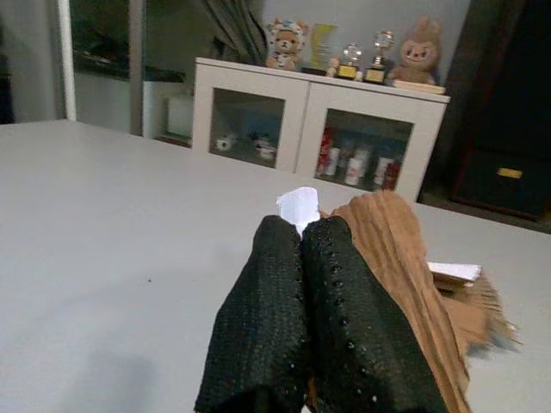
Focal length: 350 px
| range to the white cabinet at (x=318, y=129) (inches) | 39 |
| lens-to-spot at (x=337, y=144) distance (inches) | 40 |
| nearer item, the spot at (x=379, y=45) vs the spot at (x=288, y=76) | spot at (x=288, y=76) |
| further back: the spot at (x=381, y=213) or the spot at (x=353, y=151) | spot at (x=353, y=151) |
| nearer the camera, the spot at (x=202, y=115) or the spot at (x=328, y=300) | spot at (x=328, y=300) |
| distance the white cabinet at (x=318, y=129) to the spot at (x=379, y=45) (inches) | 16 |
